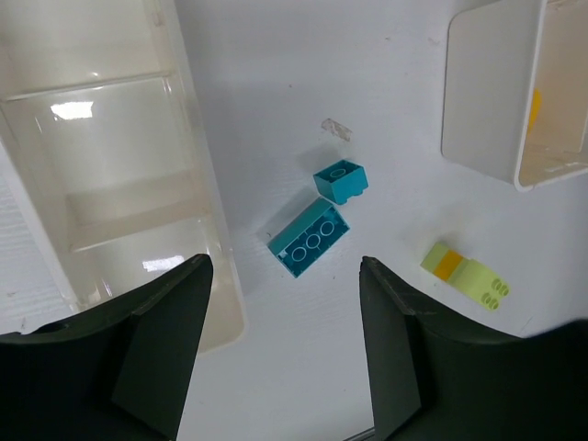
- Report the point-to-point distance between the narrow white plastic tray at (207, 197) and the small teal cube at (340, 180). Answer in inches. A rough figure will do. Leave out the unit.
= 4
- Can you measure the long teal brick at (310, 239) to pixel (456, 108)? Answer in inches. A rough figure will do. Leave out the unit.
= 7
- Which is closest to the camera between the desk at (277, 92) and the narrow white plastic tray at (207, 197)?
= narrow white plastic tray
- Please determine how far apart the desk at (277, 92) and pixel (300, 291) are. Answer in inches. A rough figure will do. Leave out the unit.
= 7
